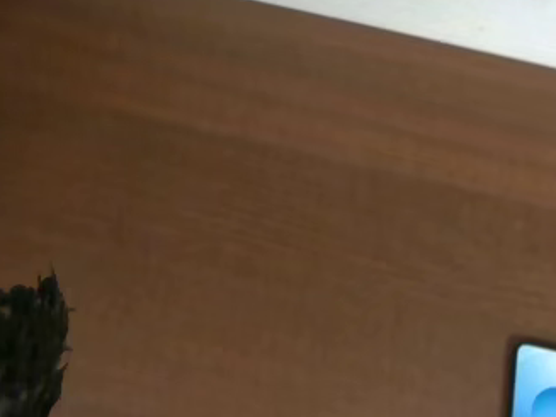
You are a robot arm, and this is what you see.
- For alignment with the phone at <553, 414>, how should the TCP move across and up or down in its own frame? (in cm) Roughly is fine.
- 17 cm right, then 31 cm down.
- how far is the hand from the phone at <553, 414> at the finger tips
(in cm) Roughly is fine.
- About 41 cm.
